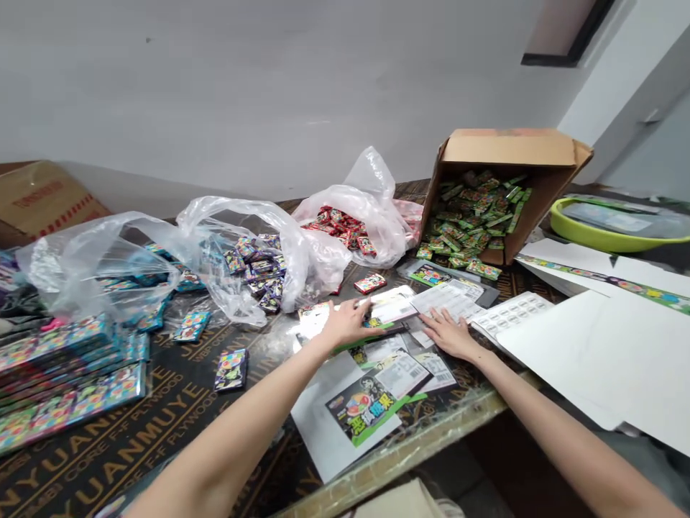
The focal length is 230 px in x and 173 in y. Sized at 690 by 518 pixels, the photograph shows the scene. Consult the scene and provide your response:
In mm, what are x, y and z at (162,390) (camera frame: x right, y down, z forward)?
(-333, 319, 436)

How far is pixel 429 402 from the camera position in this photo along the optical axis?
0.385 m

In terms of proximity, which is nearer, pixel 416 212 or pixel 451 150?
pixel 451 150

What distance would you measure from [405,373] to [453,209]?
71.8 cm

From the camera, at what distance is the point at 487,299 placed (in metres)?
0.560

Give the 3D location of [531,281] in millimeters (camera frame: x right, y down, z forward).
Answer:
(539, 86, 621)

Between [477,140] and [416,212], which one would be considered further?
[416,212]

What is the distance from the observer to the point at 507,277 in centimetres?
63.4

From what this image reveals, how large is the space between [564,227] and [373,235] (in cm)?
69.3

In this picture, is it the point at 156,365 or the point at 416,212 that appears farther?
the point at 416,212

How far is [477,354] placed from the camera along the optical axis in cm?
38.5

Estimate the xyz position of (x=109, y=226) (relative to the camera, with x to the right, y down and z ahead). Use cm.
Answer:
(-45.7, -8.5, 46.5)

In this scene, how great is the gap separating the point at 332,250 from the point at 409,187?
0.923 meters

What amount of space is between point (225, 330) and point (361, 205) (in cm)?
52.7

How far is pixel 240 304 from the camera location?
1.862 ft

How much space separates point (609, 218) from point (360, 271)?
83.9cm

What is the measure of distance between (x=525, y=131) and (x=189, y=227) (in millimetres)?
909

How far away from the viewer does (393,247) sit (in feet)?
2.096

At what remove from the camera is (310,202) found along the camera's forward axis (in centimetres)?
74.3

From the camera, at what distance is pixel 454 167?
68.7cm

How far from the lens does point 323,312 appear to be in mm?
542
